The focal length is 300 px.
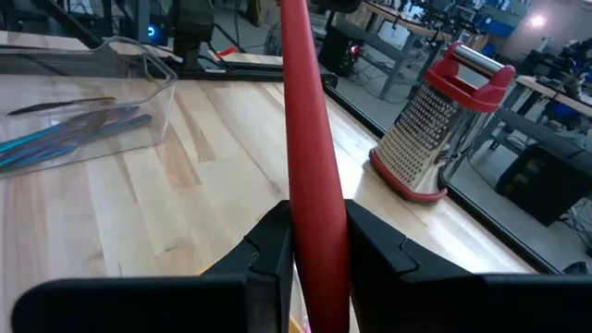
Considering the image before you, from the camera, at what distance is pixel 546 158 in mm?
2515

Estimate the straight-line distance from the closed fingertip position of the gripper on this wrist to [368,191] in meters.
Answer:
0.448

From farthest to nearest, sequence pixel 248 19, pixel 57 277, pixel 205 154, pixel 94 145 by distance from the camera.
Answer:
pixel 248 19 > pixel 205 154 > pixel 94 145 > pixel 57 277

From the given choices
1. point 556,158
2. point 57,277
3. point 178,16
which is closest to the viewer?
point 57,277

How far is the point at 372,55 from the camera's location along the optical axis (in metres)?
3.945

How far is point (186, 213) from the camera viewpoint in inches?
15.07

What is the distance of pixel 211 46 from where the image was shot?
727 millimetres

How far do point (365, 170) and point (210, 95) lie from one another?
1.172 feet

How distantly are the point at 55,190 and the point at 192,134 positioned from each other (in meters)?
0.213

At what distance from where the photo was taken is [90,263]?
0.298m

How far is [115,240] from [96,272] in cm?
3.9

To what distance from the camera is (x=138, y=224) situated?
13.75 inches

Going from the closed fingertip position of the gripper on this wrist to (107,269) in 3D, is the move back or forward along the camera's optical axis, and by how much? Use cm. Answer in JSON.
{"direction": "forward", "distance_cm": 19.0}

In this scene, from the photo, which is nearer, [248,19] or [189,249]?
[189,249]

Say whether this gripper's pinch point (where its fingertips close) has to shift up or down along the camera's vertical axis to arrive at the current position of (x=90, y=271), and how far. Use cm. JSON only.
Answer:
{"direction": "down", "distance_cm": 8.5}

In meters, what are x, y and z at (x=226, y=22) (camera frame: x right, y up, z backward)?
(-0.880, 1.844, -3.854)

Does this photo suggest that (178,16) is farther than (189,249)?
Yes

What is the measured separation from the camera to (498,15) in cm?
356.5

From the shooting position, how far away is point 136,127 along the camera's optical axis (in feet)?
1.404

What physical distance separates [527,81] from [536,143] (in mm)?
577

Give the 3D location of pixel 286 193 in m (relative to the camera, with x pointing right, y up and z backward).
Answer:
(-0.013, -0.043, -0.470)

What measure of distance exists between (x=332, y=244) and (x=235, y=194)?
36.3 centimetres

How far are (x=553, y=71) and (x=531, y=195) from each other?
1047 mm

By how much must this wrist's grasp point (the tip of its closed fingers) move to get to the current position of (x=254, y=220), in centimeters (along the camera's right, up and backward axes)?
(-6.4, -5.5, -29.8)

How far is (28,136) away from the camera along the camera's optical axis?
1.108 ft

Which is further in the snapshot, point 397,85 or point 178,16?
point 397,85

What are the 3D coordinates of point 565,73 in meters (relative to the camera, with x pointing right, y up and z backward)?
(2.169, 0.743, -2.389)
